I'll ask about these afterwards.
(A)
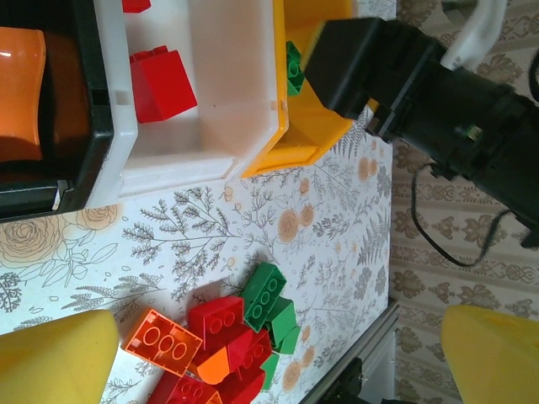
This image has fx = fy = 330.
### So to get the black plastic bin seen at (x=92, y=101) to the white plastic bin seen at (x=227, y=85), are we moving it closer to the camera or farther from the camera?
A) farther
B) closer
A

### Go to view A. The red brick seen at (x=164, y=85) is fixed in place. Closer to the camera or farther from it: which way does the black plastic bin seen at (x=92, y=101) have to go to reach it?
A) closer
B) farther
B

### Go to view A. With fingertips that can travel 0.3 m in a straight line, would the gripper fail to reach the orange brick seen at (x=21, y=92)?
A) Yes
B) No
B

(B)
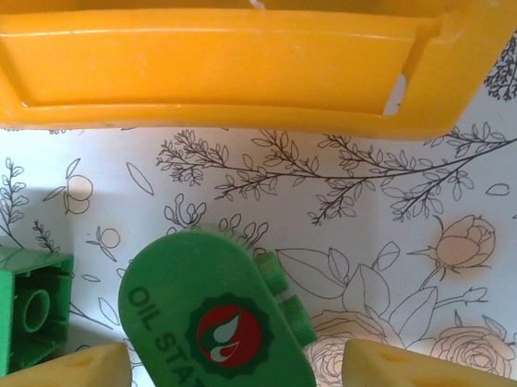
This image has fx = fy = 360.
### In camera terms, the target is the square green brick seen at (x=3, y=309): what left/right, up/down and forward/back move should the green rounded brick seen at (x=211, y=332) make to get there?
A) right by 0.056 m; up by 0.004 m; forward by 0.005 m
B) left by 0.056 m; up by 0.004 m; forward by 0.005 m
B

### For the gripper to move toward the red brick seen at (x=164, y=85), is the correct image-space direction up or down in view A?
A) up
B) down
A

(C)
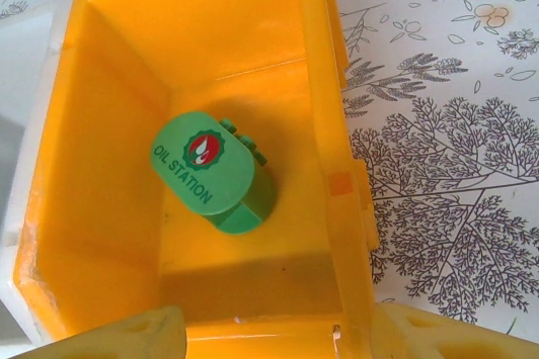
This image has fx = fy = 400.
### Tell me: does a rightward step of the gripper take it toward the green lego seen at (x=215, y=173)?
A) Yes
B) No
B

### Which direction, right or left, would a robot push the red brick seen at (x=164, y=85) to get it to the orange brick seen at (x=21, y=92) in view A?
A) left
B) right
A

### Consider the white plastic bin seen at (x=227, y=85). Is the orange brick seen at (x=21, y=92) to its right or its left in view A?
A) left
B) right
A

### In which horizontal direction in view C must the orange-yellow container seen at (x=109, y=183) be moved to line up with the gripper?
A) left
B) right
B

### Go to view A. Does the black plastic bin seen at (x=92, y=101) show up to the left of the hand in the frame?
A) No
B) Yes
B

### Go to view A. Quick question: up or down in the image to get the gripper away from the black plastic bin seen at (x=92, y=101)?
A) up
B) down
B

